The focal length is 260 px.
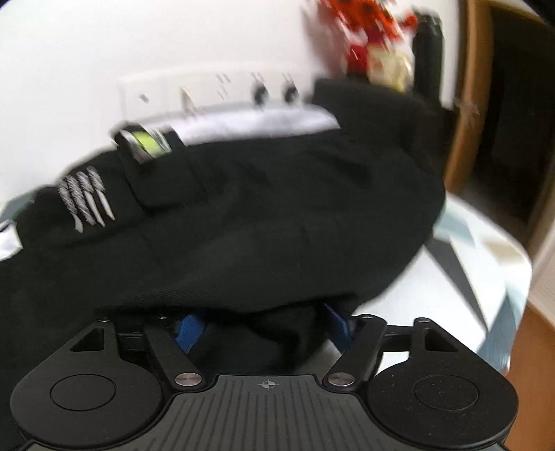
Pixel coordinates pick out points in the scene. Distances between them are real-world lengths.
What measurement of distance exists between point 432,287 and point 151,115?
0.553 metres

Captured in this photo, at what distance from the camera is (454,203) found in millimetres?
329

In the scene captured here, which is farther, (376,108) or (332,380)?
(376,108)

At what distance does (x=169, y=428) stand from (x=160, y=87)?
0.559 m

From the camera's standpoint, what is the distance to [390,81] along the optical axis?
417 mm

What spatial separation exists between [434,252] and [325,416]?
9.91 inches

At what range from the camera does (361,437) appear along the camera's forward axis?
3.7 centimetres

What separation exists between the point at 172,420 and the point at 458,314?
0.224 metres

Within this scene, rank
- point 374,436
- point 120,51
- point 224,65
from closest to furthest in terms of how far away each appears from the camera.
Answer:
1. point 374,436
2. point 120,51
3. point 224,65

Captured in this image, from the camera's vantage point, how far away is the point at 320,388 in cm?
5.3

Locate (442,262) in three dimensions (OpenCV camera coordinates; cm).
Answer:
(17.7, 2.4, 22.3)

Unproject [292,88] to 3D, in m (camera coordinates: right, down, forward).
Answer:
(0.060, -0.378, 0.578)

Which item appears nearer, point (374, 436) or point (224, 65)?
point (374, 436)

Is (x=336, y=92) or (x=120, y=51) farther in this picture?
(x=336, y=92)

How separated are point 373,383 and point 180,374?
48mm

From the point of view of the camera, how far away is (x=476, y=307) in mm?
174

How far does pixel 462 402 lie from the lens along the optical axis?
0.124 ft

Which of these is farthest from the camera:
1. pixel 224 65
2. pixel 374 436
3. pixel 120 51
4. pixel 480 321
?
pixel 224 65

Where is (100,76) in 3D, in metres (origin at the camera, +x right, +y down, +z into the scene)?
(-0.325, -0.312, 0.349)

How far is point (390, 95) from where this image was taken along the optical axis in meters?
0.389

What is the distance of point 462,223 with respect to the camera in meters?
0.284

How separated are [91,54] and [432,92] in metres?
0.741

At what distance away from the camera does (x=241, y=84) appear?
0.514m
